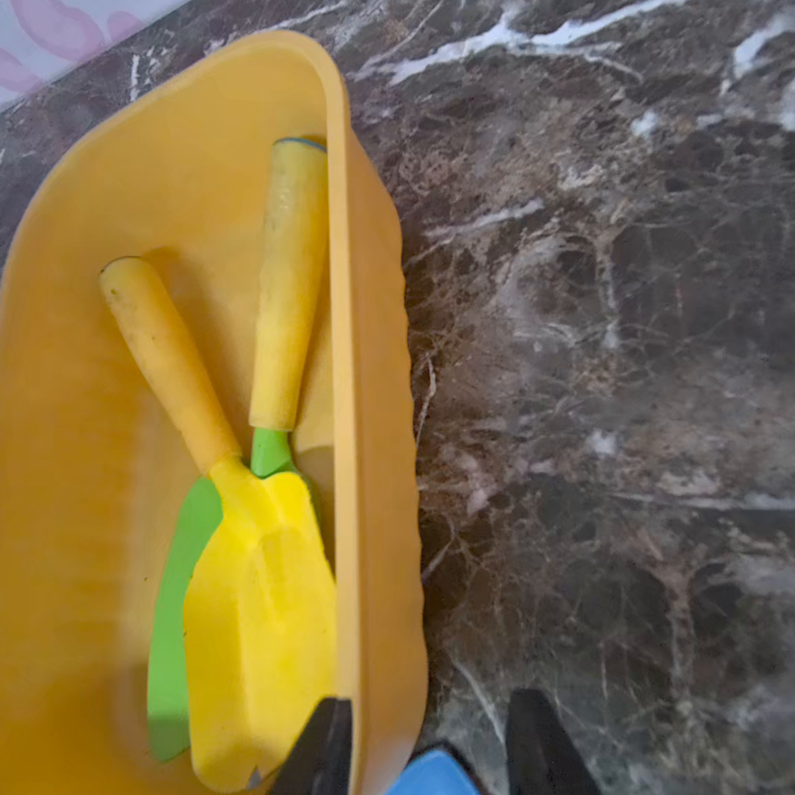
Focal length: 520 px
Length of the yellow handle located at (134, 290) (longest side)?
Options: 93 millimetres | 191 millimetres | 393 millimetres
93 millimetres
